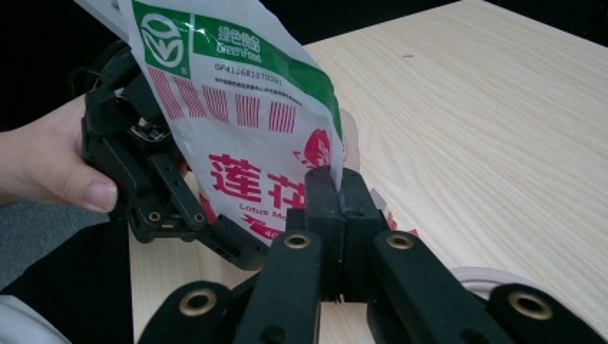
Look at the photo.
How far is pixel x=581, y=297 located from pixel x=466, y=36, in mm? 376mm
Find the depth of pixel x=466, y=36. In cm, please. 44.9cm
